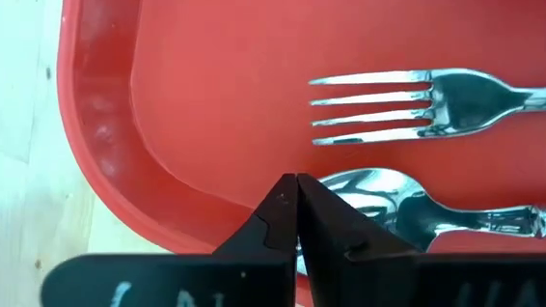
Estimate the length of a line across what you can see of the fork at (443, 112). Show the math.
Physical span ≈ 2.7 cm
Endpoints: (440, 69), (445, 136)
Apparent span = sqrt((445 - 440)^2 + (136 - 69)^2) = 67 px
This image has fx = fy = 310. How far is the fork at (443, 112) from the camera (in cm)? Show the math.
Depth = focal length * physical span / apparent span = 310 * 2.7 / 67 = 12.5 cm
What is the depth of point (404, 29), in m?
0.124
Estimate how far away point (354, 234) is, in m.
0.064
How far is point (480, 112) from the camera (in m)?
0.120
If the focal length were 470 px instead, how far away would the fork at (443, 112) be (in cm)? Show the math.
Depth = focal length * physical span / apparent span = 470 * 2.7 / 67 = 18.9 cm
